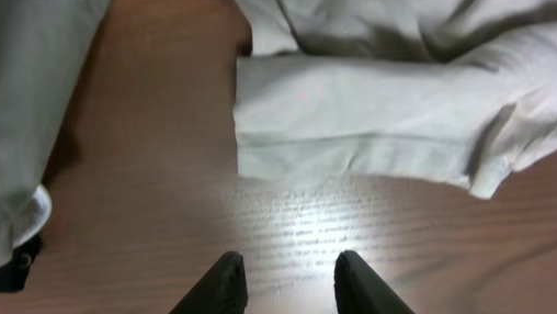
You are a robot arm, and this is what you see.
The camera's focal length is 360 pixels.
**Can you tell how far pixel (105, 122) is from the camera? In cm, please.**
20.7 centimeters

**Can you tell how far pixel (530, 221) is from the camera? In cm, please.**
23.0 centimeters

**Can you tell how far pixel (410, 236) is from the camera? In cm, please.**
23.4 centimeters

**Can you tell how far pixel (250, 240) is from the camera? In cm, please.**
23.5 centimeters

